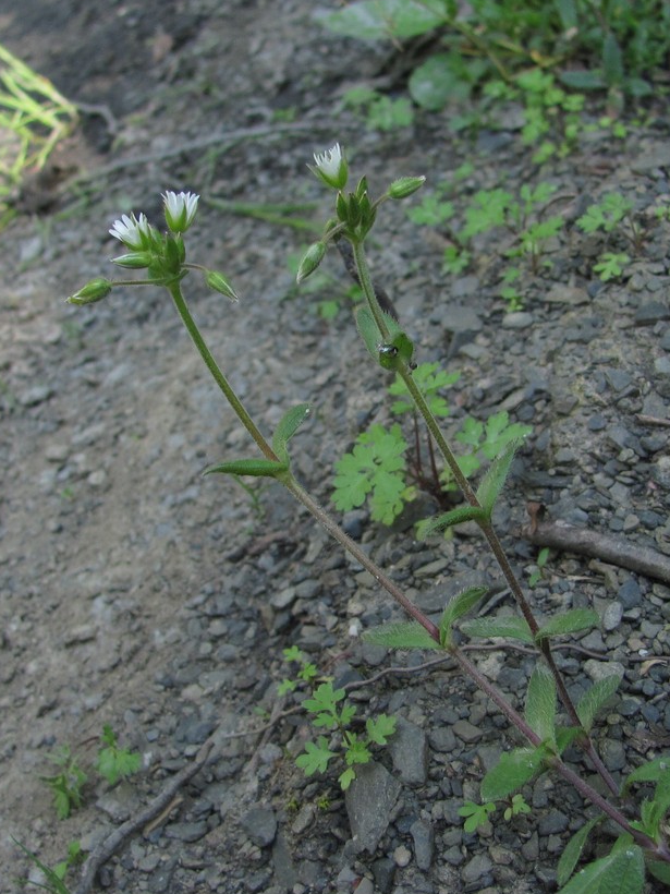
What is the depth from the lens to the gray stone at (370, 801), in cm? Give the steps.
Edges: (393, 775), (355, 851)
True size parallel to the image plane ≈ 2.3 cm
Size in the image = √((393 − 355)² + (851 − 775)²) = 85 px
Focal length ≈ 1350 px
Depth = focal length × true size / size in the image = 1350 × 2.3 / 85 = 36.5 cm
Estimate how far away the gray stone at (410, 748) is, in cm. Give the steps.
Edges: (407, 720), (407, 784)
True size parallel to the image plane ≈ 1.8 cm
Size in the image = 784 − 720 = 64 px
Depth = focal length × true size / size in the image = 1350 × 1.8 / 64 = 38.0 cm
